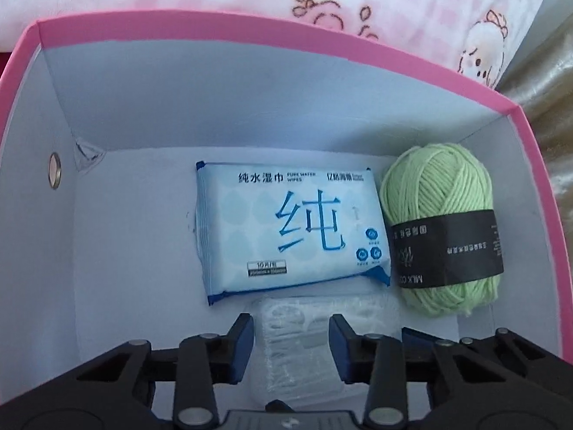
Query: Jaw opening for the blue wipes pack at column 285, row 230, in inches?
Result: 2.8 in
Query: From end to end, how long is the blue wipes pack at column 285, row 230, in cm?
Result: 11.4 cm
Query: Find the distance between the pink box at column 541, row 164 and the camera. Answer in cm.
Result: 16.5 cm
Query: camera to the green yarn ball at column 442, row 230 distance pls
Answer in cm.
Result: 17.8 cm
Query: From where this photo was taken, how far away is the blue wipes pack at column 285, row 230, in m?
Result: 0.184 m
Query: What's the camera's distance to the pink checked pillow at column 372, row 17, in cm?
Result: 18.1 cm
